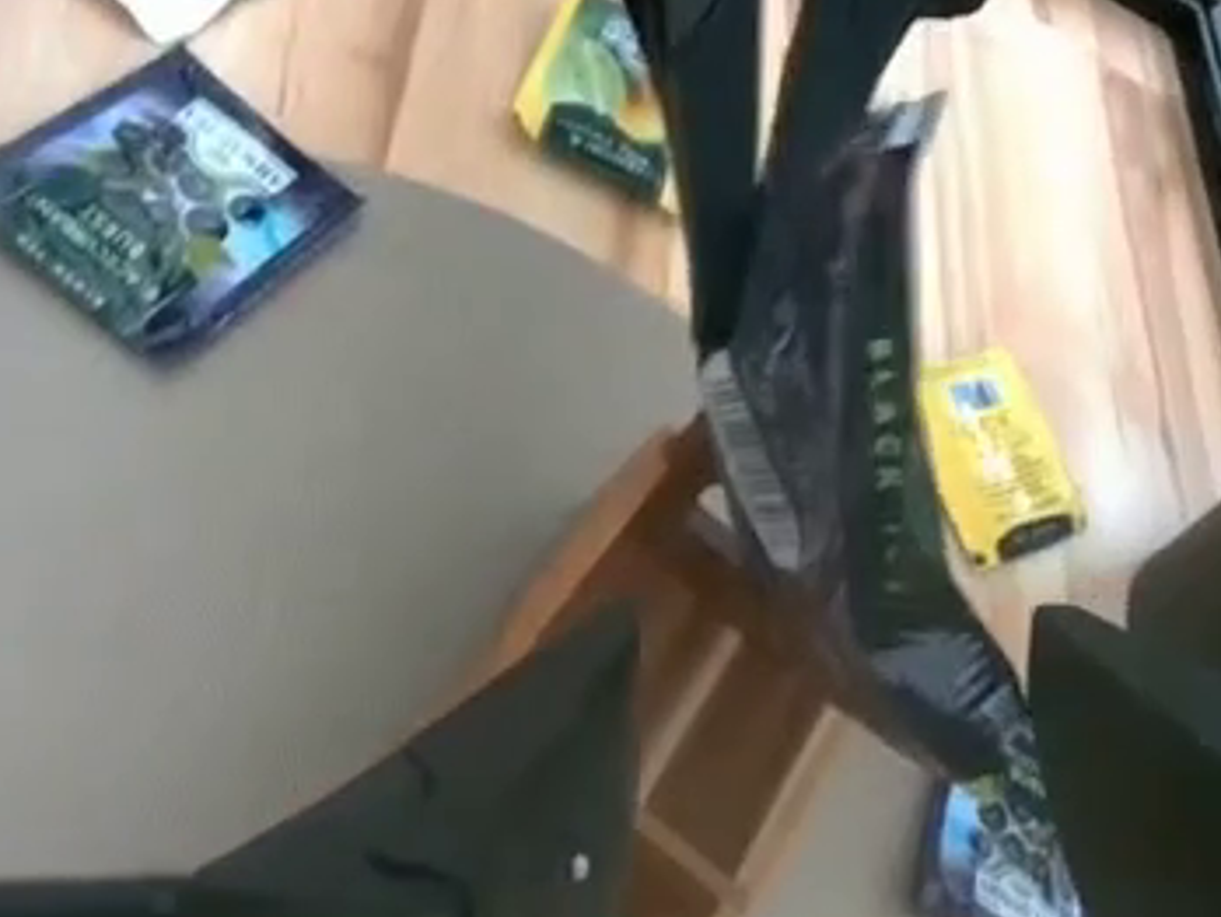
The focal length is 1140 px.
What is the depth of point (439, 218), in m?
0.331
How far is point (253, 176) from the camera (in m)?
0.297
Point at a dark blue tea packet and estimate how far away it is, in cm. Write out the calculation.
Position in the image: (148, 194)
Edge pixels: (54, 116), (263, 291)
Size in the image = sqrt((263 - 54)^2 + (291 - 116)^2) = 273 px
True size ≈ 6.6 cm
Distance = focal length * true size / size in the image = 1140 * 6.6 / 273 = 27.6 cm
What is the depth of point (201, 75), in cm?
30.3
